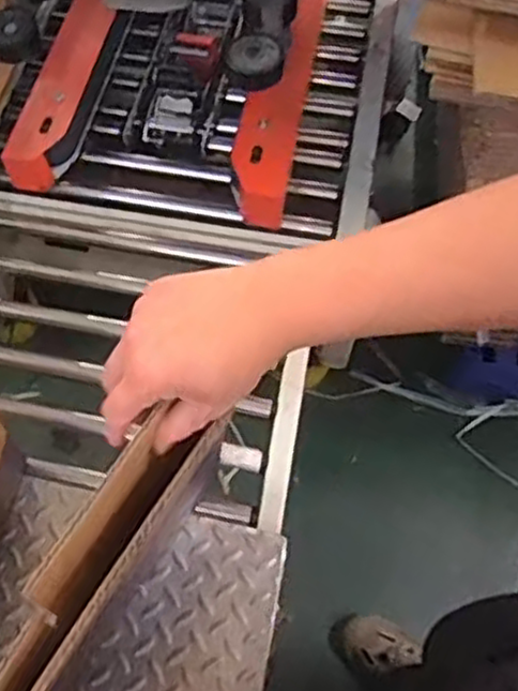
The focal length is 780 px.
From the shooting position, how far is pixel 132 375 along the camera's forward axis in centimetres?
46.8

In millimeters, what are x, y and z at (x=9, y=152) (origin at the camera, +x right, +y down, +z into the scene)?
(-389, -300, 1154)

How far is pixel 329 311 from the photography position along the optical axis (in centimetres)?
45.3

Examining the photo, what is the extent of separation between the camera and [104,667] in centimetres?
95.9

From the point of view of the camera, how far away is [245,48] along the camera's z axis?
37.47 inches

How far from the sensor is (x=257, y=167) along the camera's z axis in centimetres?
117.2

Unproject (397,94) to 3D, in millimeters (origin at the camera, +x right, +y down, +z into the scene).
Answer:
(265, -485, 1496)

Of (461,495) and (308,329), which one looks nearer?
(308,329)

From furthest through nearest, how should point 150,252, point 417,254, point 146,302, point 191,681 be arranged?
point 150,252 → point 191,681 → point 146,302 → point 417,254

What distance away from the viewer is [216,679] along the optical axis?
0.960 meters

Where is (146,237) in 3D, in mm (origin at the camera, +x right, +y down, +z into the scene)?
(-179, -172, 1210)

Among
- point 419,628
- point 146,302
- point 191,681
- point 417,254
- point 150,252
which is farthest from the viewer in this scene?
point 419,628

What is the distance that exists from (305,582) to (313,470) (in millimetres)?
195

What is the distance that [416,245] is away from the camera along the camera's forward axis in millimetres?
432

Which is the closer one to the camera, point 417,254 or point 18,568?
point 417,254

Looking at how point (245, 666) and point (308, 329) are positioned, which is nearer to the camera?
point (308, 329)

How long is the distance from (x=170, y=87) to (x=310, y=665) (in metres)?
1.016

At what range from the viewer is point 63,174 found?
3.980 feet

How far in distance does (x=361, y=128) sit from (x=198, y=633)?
0.834 meters

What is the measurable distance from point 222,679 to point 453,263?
27.70 inches

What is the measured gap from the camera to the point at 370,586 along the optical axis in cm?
145.7

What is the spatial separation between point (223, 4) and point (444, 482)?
100.2 cm
